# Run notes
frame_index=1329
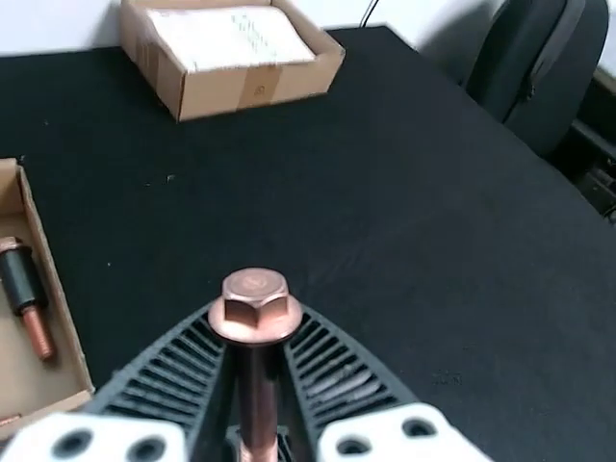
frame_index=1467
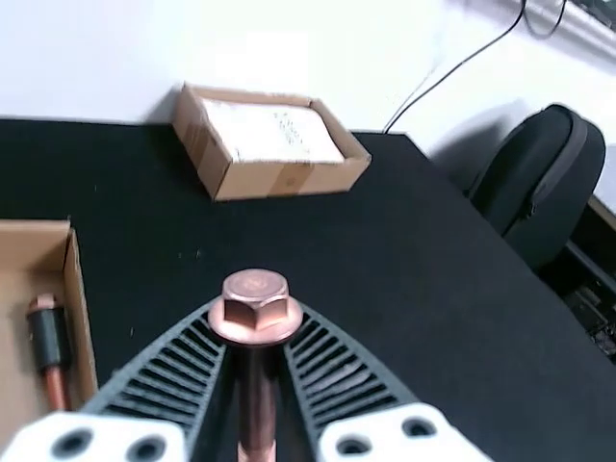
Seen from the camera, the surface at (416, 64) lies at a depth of 60 cm.
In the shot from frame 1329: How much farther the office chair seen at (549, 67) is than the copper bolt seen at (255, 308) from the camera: 62 cm.
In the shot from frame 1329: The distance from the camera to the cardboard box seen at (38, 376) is 23 cm.
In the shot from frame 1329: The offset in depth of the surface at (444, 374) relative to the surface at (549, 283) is -10 cm.
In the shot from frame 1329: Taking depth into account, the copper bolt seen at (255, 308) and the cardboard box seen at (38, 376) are 20 cm apart.
